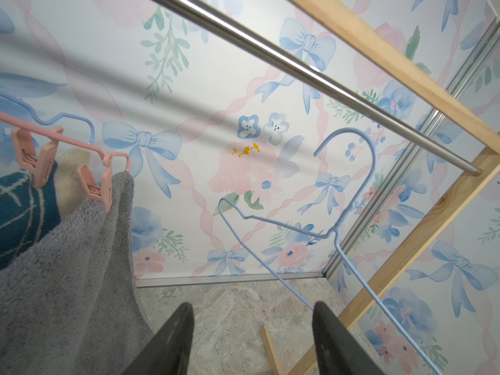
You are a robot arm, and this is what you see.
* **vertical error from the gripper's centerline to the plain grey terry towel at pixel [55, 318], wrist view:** Down by 3 inches.
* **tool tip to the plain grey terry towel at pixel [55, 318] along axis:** 2 inches.
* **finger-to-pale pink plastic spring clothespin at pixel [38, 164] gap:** 10 inches.
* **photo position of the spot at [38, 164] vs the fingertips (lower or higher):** Higher.
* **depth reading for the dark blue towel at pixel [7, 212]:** 8 inches.
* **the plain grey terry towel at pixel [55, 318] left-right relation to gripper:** Left.
